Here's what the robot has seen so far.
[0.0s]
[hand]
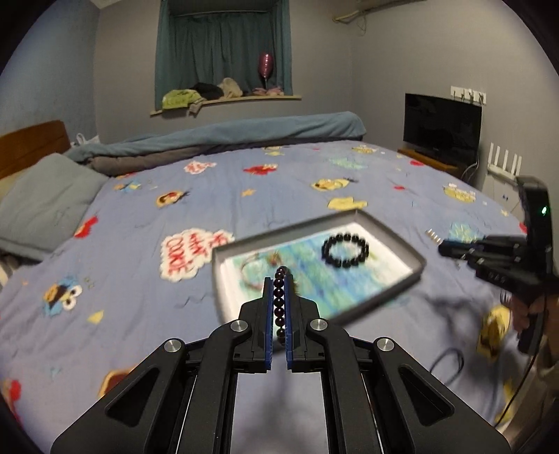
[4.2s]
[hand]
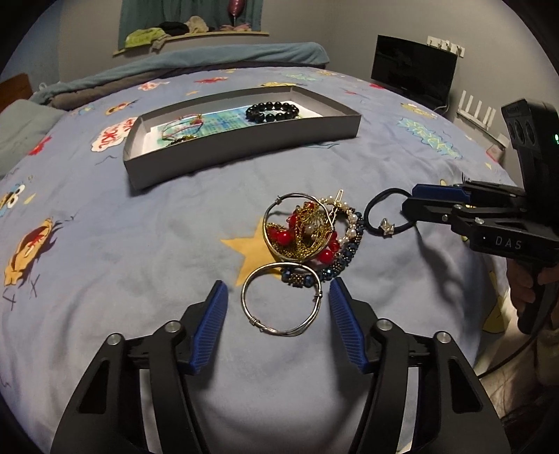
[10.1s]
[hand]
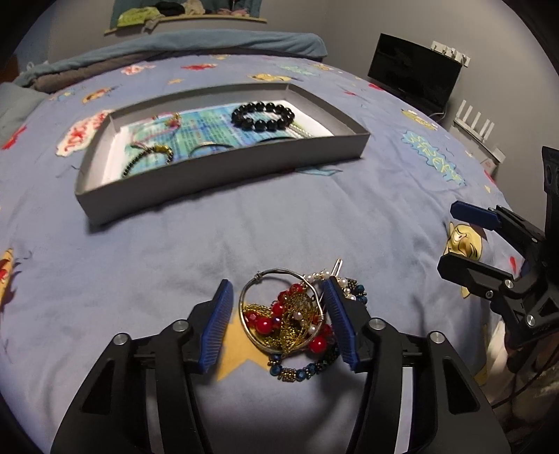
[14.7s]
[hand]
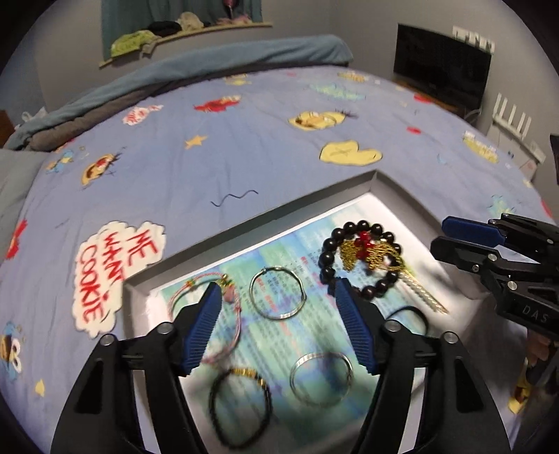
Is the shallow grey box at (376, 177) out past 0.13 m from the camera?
Yes.
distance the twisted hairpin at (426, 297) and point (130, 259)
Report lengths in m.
0.3 m.
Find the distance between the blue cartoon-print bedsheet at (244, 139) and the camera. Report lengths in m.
0.3 m.
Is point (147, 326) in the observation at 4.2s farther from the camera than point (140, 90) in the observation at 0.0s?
No.
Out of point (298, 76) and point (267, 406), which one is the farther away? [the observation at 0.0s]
Point (298, 76).
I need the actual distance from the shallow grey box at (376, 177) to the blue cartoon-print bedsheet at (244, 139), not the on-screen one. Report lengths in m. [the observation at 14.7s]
0.2 m.
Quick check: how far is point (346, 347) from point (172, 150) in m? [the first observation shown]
1.1 m.
